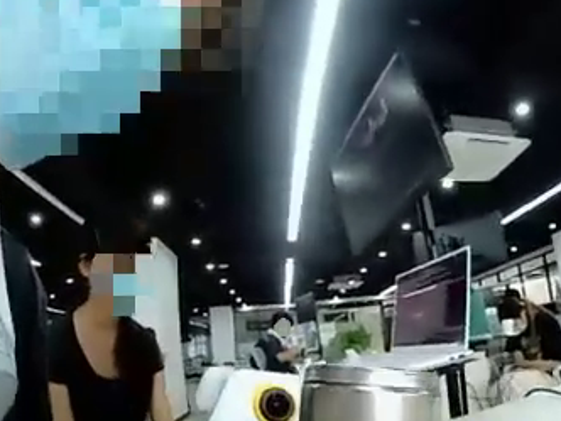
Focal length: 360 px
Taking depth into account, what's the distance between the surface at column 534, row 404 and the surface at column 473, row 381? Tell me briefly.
Around 1.72 meters, point to point.
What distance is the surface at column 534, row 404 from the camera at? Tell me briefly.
Close to 0.47 meters.
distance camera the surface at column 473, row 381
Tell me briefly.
1.84 meters from the camera.
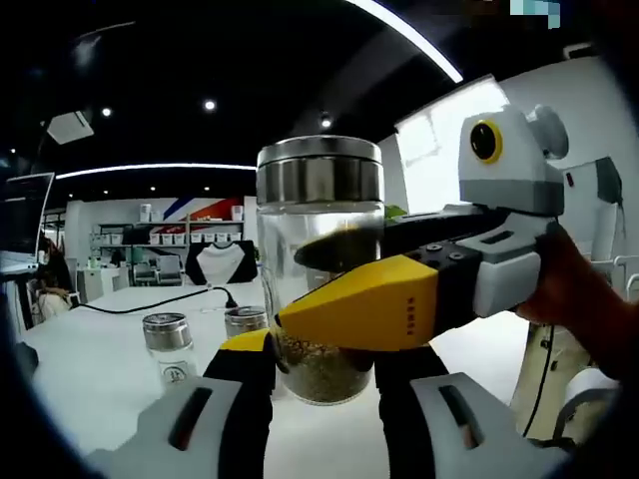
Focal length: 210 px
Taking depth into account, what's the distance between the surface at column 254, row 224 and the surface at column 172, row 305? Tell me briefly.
Around 4.92 meters, point to point.
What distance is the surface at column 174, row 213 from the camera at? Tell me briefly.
Close to 4.32 meters.
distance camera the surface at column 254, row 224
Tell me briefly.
5.16 meters from the camera.
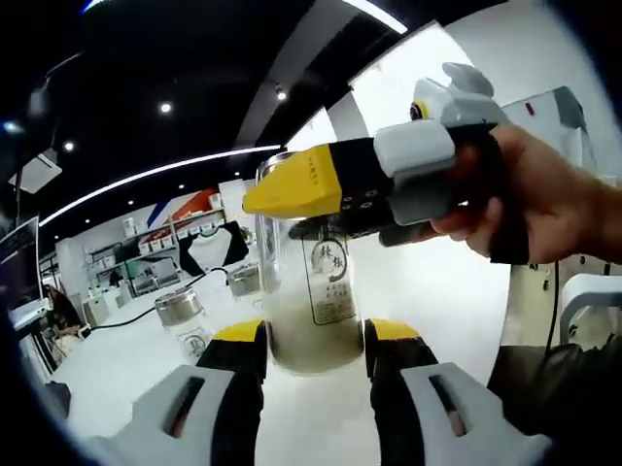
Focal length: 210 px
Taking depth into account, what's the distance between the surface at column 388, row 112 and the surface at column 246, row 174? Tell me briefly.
Around 4.24 meters, point to point.
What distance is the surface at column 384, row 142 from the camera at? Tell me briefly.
Close to 0.07 meters.
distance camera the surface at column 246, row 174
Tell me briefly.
5.30 meters from the camera.
